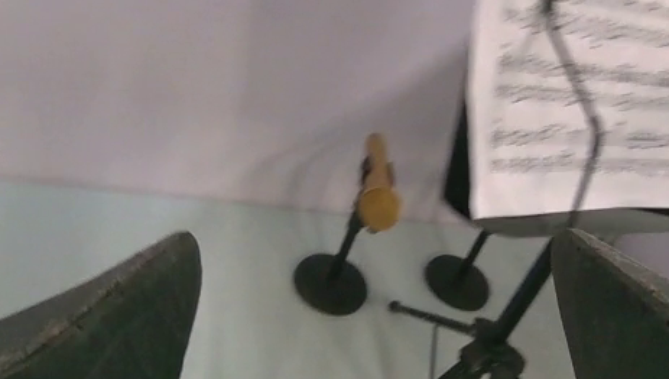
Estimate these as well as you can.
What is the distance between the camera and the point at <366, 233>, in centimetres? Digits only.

105.4

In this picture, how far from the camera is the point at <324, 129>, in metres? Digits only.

0.967

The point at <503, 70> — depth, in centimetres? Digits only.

32.6

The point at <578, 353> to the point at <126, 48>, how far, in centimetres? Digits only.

80.4

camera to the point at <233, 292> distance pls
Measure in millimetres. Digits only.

873

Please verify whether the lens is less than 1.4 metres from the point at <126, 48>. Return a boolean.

True

